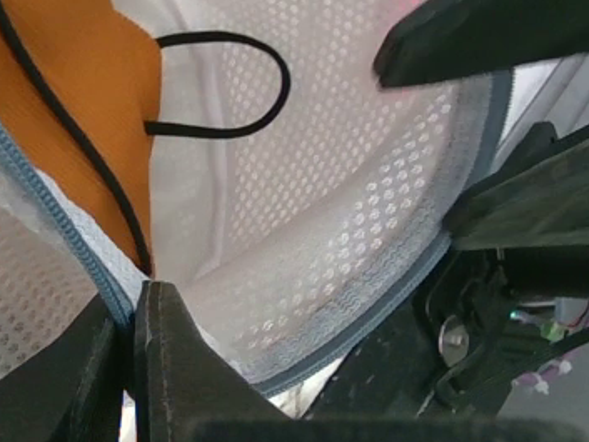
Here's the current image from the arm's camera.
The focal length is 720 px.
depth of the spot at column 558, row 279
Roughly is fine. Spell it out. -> Forty-five centimetres
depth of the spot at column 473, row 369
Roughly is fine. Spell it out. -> Forty-five centimetres
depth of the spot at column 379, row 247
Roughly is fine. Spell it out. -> Eighteen centimetres
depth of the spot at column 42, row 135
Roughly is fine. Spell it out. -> Twenty centimetres
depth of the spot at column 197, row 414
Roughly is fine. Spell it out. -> Eight centimetres
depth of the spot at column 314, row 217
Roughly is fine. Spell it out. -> Nineteen centimetres
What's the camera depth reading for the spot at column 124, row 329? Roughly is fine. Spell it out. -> Eleven centimetres
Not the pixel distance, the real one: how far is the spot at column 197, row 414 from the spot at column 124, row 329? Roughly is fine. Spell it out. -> Four centimetres
